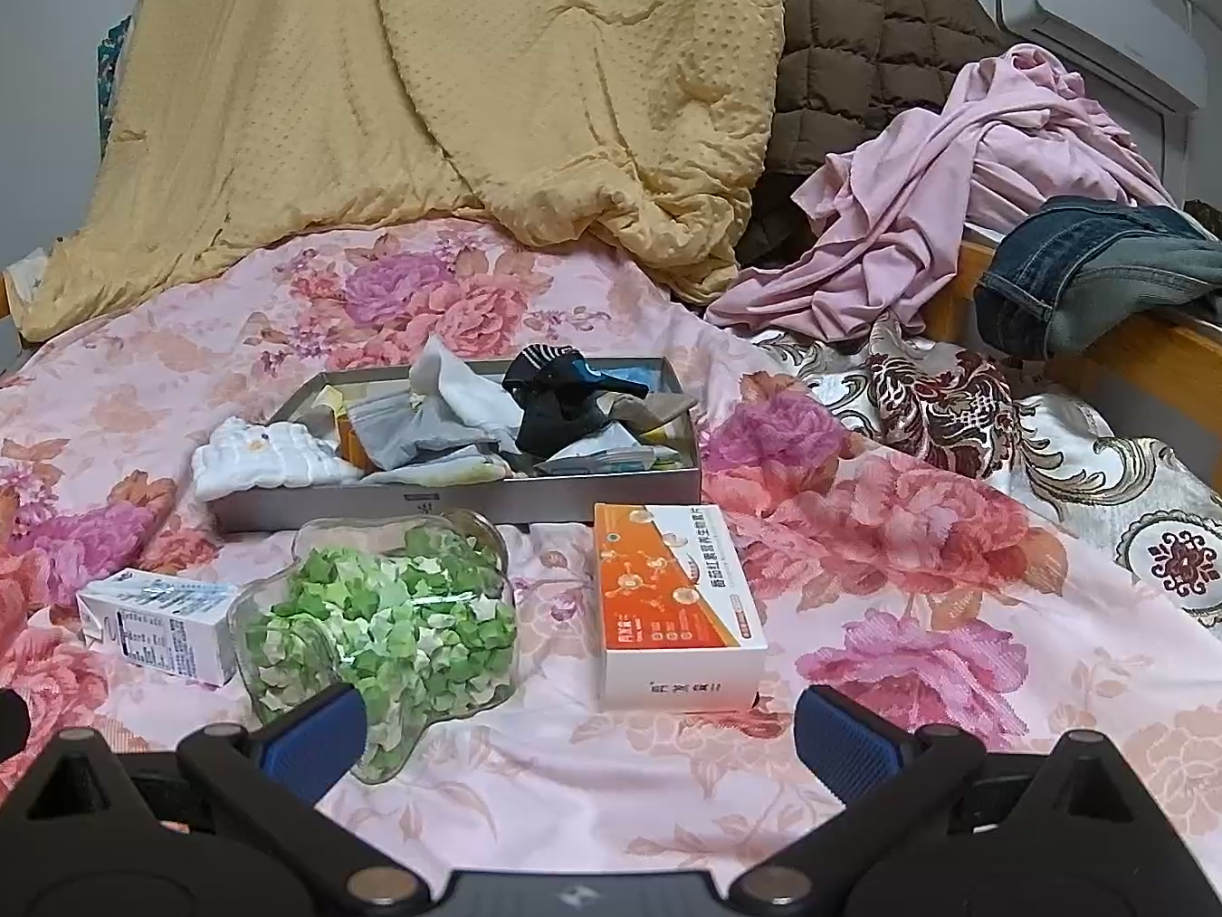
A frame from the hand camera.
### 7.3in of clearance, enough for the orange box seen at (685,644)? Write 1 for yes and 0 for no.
1

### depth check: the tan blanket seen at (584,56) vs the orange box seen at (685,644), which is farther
the tan blanket

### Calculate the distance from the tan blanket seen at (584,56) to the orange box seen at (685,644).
~1.021m

